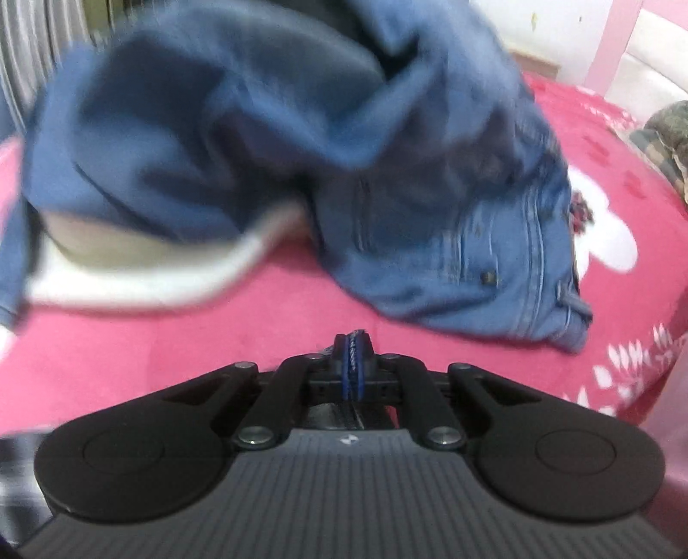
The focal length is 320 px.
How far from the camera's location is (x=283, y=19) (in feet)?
0.309

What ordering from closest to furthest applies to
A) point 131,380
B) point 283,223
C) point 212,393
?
point 212,393 < point 131,380 < point 283,223

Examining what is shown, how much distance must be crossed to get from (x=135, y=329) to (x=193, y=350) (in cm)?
3.8

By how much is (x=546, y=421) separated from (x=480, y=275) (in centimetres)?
11.1

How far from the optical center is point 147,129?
0.109 metres

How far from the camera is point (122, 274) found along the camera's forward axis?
138 mm

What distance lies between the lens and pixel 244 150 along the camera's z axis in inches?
5.20

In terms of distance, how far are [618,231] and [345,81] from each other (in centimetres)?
28.9

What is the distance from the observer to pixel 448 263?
6.52 inches

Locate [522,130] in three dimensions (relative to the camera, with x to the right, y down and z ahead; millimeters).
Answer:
(99, -93, 150)

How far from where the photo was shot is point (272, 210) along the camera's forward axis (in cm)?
15.9

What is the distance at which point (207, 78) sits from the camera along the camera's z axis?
104 mm

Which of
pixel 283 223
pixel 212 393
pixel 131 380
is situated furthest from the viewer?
pixel 283 223

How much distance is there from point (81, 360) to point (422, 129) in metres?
0.206

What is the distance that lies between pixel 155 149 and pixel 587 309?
0.240 metres

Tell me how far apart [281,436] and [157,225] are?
129 mm

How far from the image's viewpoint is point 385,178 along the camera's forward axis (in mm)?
155

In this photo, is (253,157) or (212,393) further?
(253,157)

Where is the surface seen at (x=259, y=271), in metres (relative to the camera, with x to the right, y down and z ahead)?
(-0.049, -0.011, 0.166)

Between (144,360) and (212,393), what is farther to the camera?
(144,360)

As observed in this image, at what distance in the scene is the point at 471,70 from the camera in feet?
0.378

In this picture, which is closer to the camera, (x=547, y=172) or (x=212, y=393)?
(x=212, y=393)

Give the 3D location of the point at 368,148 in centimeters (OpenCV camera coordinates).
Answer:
(0.7, -6.0, 12.6)
